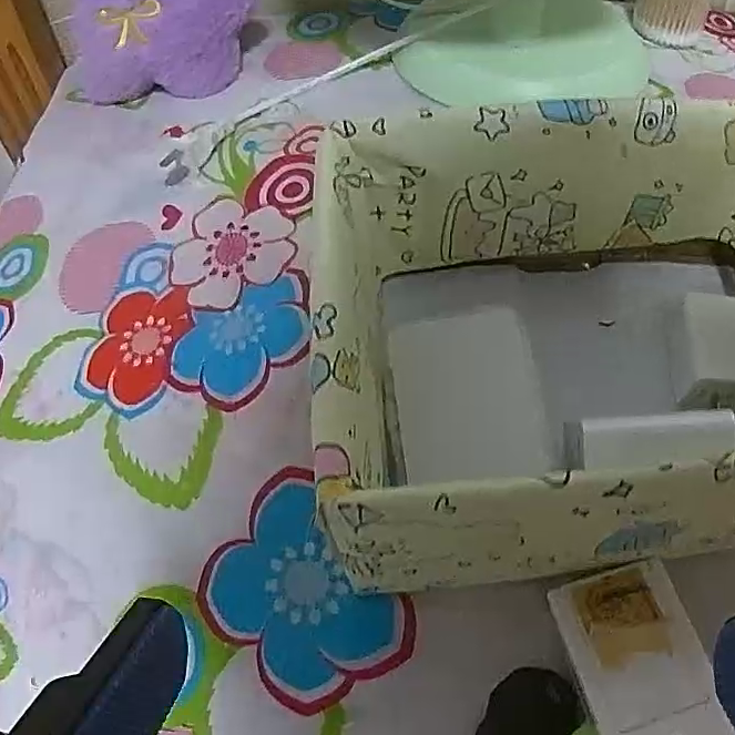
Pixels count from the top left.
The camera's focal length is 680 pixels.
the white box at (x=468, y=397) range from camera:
248mm
